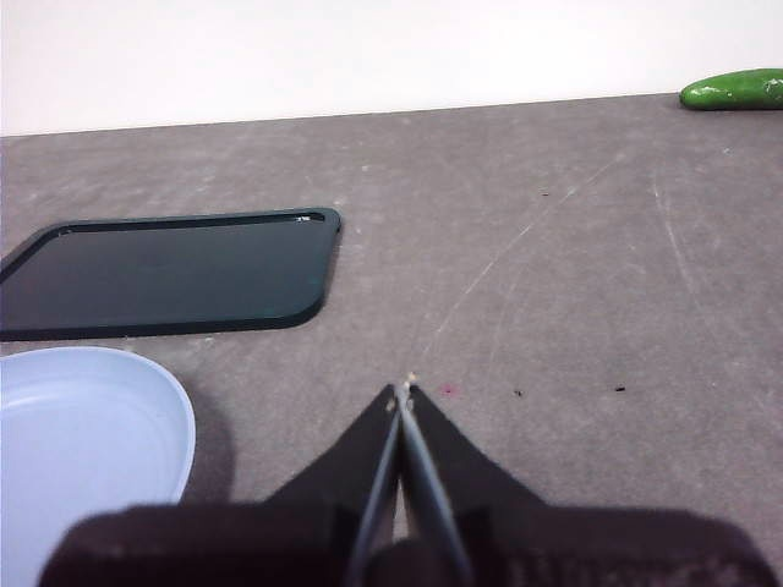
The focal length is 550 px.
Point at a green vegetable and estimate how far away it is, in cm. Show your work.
Location: (735, 88)
Edge pixels: (730, 72), (730, 110)
Span in the image = 110 - 72 = 38 px
Real span ≈ 4.3 cm
Depth = focal length × real span / span in the image = 550 × 4.3 / 38 = 62.2 cm
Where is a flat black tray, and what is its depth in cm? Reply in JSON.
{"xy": [170, 270], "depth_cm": 41.5}
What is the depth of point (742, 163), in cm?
51.2
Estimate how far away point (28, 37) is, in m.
0.69
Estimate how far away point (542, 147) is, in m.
0.59
